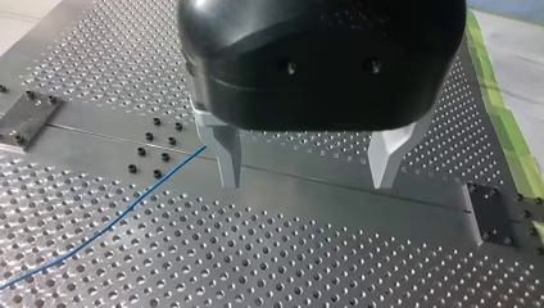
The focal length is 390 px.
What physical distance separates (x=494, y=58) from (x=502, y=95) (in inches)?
5.66

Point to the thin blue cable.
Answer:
[109,225]

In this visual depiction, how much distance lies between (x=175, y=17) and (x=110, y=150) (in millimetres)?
352

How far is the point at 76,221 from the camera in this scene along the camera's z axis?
16.73 inches

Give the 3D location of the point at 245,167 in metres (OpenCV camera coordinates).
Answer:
(-0.041, 0.002, 0.513)

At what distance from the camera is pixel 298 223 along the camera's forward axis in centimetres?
47.0

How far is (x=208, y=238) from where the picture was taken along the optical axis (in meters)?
0.43

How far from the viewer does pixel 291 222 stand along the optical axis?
0.47 m

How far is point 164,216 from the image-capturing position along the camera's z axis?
0.45m

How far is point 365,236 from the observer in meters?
0.47

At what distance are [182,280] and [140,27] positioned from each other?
1.584 feet

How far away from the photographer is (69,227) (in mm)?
416

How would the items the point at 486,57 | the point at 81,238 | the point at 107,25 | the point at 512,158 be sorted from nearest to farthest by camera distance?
1. the point at 81,238
2. the point at 512,158
3. the point at 107,25
4. the point at 486,57

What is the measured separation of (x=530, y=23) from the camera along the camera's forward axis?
1.01 meters

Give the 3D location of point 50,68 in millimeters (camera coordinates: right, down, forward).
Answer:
(-332, -143, 575)

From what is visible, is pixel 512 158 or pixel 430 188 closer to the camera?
pixel 430 188

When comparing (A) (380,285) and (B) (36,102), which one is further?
(B) (36,102)

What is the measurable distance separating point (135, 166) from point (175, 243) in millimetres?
117
